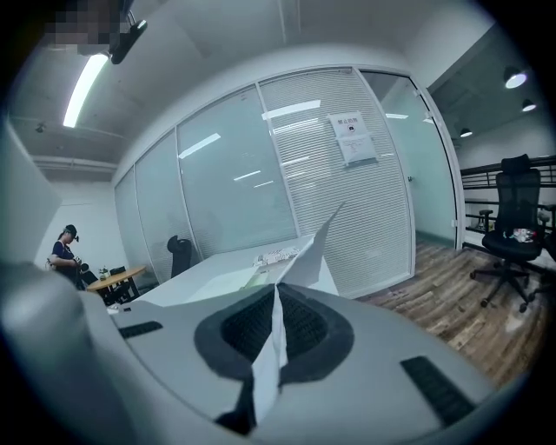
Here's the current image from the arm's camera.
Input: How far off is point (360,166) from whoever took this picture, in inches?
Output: It's about 38.2 inches away.
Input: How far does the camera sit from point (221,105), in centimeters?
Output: Roughly 108.6 centimeters from the viewpoint.
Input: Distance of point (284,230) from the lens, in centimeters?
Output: I'd estimate 112.0 centimeters.
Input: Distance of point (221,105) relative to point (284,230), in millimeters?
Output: Looks like 1495 millimeters.
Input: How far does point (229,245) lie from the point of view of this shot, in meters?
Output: The camera is 1.219 meters from point (229,245).
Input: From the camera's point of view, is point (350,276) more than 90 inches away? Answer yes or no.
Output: No.
